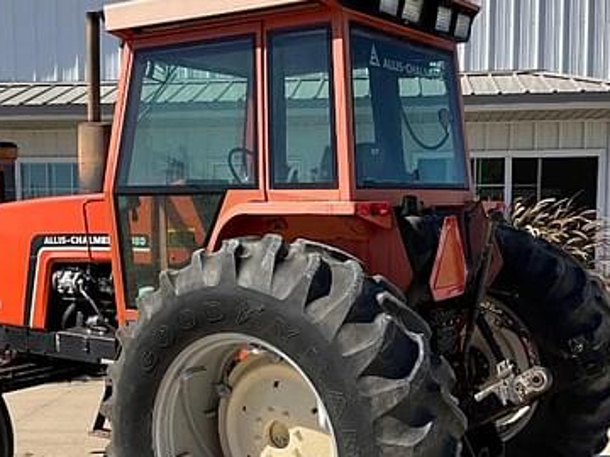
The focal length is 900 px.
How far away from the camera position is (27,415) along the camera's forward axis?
744cm

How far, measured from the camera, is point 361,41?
385 cm

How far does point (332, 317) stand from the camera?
3143 millimetres

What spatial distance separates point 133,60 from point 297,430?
191 cm

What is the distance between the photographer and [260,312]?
10.8ft

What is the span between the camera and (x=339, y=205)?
358 centimetres

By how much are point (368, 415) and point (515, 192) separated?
6.91 meters

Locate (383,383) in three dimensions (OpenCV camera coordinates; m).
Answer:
(0.27, 0.52, 3.04)

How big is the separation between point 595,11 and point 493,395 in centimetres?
648

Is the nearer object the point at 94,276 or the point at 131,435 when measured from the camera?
the point at 131,435

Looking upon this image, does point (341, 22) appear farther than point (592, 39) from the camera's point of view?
No

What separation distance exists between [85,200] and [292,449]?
200 cm

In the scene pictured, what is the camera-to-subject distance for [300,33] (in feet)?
12.5

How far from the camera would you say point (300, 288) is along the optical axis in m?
3.21

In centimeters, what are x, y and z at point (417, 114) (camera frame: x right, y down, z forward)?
(52, -53, 428)

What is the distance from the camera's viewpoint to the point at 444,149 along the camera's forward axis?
4443 millimetres

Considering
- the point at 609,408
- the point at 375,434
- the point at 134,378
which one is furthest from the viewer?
the point at 609,408

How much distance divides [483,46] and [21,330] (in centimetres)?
613

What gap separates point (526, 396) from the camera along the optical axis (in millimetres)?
4005

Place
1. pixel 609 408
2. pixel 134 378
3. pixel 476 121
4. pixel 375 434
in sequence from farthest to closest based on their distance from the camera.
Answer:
pixel 476 121
pixel 609 408
pixel 134 378
pixel 375 434

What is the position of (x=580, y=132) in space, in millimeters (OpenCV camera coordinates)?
(2812, -969, 9453)

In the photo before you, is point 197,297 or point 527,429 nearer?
point 197,297

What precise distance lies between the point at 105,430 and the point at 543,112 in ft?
19.4
